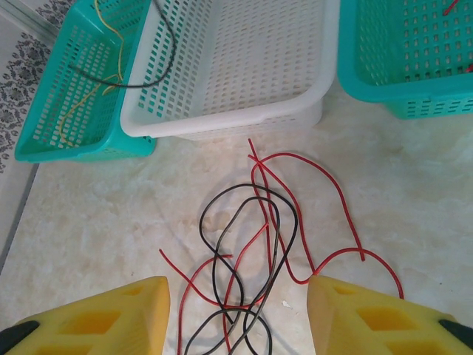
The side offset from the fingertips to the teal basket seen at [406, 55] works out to 0.188 meters to the right.
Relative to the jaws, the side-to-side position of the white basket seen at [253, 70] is 0.025 meters to the right.
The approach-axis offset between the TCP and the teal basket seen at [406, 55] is 0.275 meters.
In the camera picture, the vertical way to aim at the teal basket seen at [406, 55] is up.
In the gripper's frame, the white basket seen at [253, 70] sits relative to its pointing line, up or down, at 0.034 meters up.
